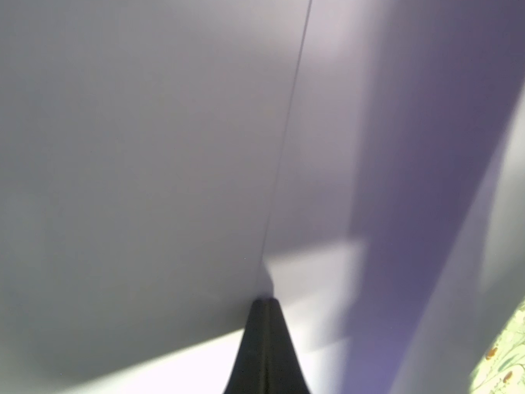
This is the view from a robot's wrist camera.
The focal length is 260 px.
Q: Left or right: where is the paper at pixel 93,134 relative to the jaws?
A: Left.
Q: In the wrist cam, what up/down offset separates the end effector's pointing axis from the paper at pixel 93,134 in cm?
A: 6.7 cm up.
